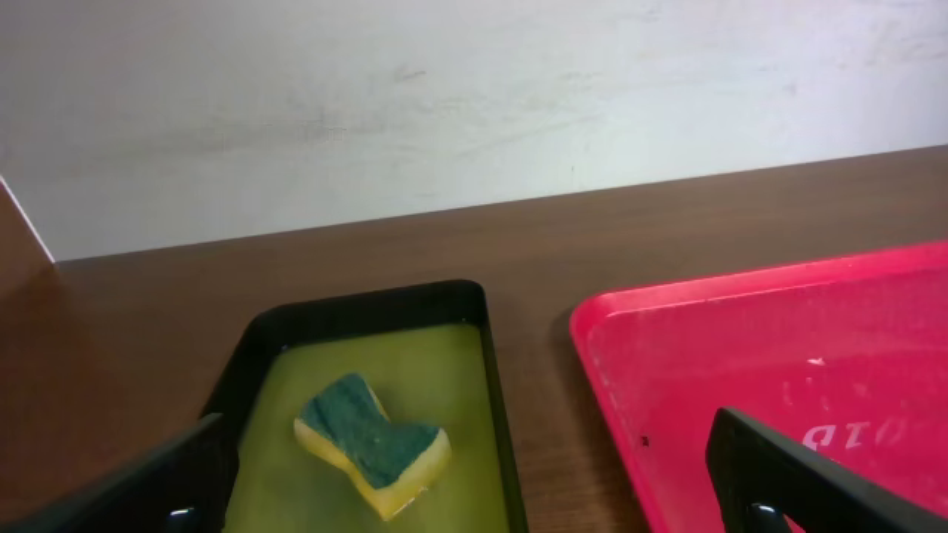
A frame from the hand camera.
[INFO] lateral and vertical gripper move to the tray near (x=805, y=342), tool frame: 9 in to the right, 5 in down
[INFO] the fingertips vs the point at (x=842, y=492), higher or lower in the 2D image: Higher
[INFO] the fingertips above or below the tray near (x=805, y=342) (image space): Below
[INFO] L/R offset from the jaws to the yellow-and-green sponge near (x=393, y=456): 2 in to the left
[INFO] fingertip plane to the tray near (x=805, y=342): 8 in
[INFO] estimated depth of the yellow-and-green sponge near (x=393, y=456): 10 in
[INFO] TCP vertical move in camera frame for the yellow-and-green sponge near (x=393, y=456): Down
